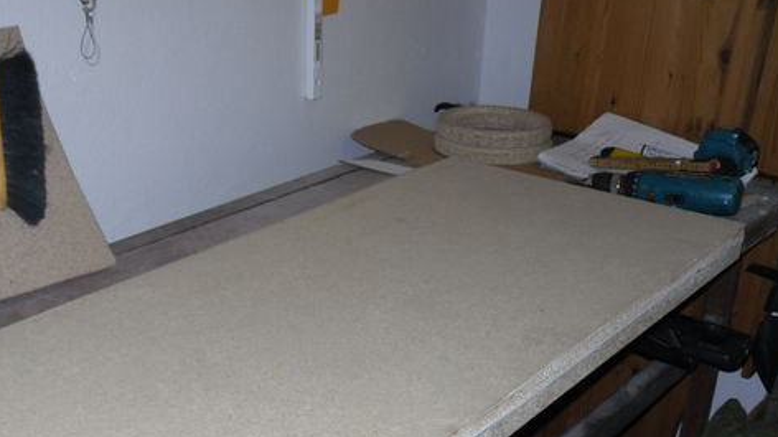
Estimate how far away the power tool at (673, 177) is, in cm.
177.2
